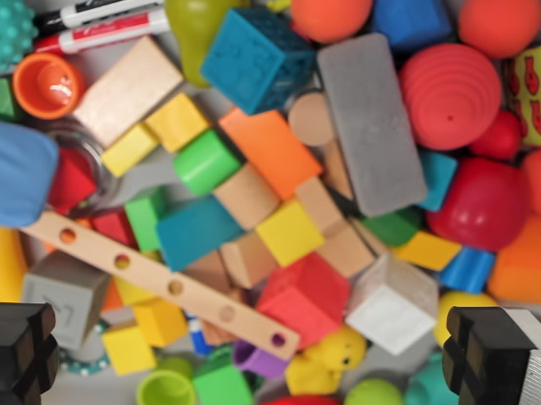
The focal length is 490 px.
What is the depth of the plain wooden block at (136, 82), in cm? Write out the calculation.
True span ≈ 8.9 cm
Edges: (88, 129), (165, 56)
Span in the image = √((165 - 88)² + (129 - 56)²) = 106 px
Depth = focal length · true span / span in the image = 490 · 8.9 / 106 = 41.1 cm
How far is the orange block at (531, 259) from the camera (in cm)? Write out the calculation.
True span ≈ 8.3 cm
Edges: (531, 302), (533, 214)
Span in the image = √((533 - 531)² + (302 - 214)²) = 88 px
Depth = focal length · true span / span in the image = 490 · 8.3 / 88 = 46.2 cm
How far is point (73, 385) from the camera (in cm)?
50.3
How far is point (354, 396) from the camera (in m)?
0.478
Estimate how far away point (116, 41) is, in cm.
40.6
